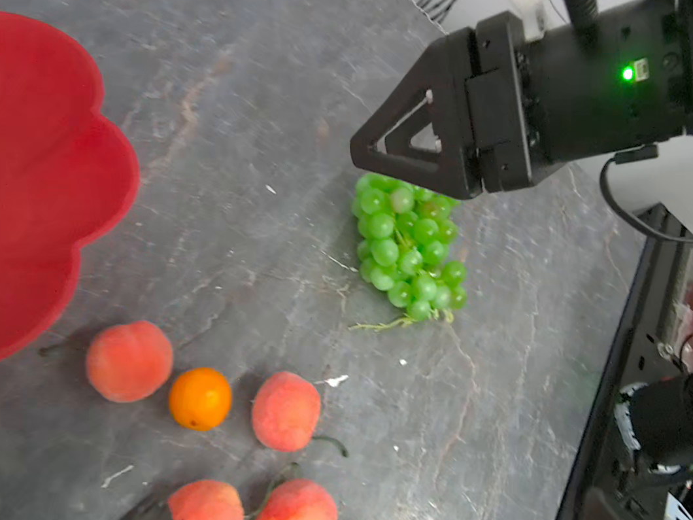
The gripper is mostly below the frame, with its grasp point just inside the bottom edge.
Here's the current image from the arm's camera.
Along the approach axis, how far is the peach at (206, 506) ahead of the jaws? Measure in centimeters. 7.9 centimeters
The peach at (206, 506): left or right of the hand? left
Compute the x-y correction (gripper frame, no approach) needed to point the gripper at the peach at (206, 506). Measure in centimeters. 8.4 centimeters to the left, 11.0 centimeters down
